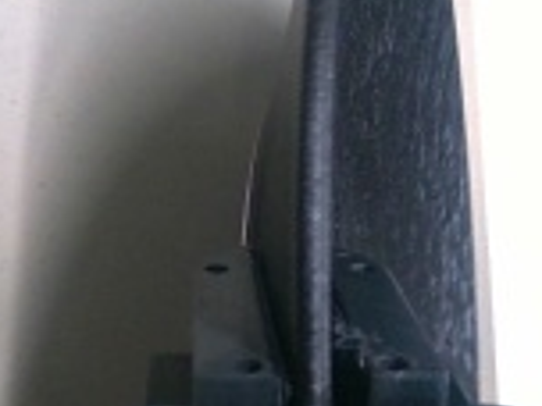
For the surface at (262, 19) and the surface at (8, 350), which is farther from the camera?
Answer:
The surface at (262, 19) is further.
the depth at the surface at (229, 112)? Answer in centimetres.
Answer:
18.1cm, roughly.
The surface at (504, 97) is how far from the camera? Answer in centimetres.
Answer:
Roughly 37.4cm.
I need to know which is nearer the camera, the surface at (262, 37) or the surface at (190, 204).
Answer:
That's the surface at (190, 204).
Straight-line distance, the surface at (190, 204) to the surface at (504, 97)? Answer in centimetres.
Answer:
That's roughly 25.0cm.
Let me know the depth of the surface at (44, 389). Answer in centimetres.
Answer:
Estimated at 12.4cm.
